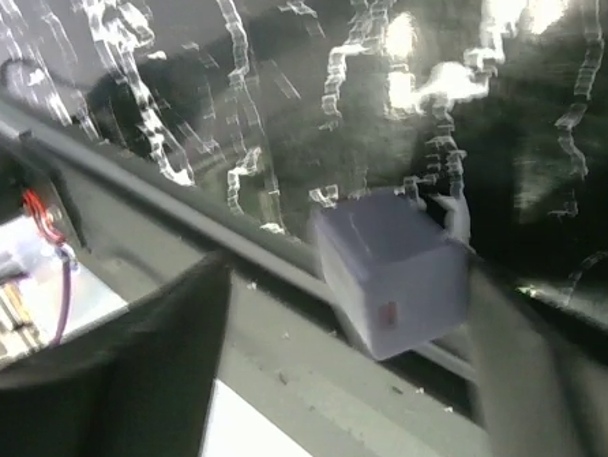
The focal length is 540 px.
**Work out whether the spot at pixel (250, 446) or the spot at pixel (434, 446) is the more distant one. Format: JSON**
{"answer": "spot at pixel (250, 446)"}

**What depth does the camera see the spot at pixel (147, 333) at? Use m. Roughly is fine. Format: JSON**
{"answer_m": 0.09}

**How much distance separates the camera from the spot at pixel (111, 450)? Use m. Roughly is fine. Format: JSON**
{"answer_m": 0.08}

